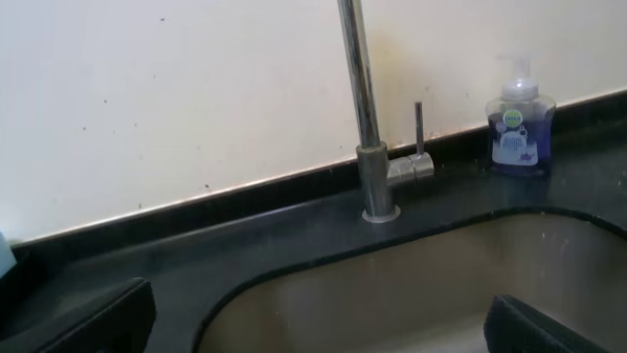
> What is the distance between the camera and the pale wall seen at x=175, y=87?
around 45.3 centimetres
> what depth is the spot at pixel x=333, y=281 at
around 39.8 centimetres
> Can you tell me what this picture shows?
A sink with a metal tap set in a dark countertop, with a pump bottle of purple liquid beside it against a pale, speckled wall, and dark gripper fingers at the bottom edge.
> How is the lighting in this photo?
Rather dim, especially over the counter.
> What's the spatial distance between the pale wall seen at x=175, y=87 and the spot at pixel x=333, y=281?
around 31.8 centimetres
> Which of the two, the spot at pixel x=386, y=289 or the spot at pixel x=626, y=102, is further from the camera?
the spot at pixel x=626, y=102
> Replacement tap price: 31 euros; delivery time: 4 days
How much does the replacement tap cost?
31 euros
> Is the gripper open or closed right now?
It looks open.
